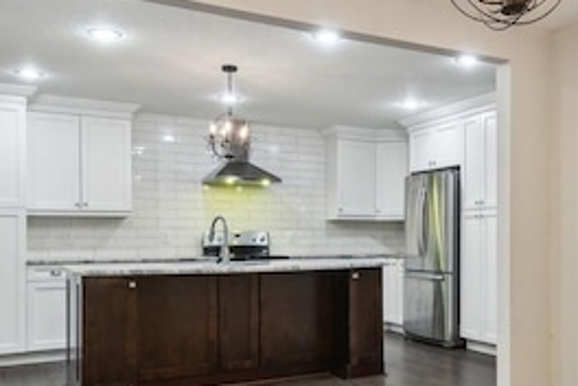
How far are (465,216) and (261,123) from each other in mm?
2673

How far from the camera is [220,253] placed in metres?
7.03

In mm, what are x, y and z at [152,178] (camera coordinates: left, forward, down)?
(1418, 6978, -136)

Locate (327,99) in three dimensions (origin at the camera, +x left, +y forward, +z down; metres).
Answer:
(-0.42, 6.07, -0.89)

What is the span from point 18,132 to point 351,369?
3558mm

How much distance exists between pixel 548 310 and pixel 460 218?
7.66 ft

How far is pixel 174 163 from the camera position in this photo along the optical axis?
708cm

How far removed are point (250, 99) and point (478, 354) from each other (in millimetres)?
3320

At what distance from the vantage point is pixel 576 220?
368 centimetres

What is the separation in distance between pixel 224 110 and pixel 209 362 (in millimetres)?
2905

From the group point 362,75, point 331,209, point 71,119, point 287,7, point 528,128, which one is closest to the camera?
point 287,7

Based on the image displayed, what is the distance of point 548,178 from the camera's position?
12.7 feet

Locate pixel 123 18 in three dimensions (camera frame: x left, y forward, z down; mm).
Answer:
(966, 4008, -1047)

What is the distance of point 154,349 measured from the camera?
4601 millimetres

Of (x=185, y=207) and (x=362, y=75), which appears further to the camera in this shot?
(x=185, y=207)

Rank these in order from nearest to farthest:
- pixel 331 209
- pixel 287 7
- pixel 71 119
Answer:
pixel 287 7 < pixel 71 119 < pixel 331 209

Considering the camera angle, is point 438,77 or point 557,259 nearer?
point 557,259

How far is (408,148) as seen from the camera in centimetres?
737

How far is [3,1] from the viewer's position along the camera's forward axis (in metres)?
3.81

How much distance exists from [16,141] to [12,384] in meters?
2.08

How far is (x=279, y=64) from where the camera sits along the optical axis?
4897 millimetres

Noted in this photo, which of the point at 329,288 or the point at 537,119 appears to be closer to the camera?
the point at 537,119

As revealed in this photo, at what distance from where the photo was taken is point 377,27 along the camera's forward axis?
3.47 meters
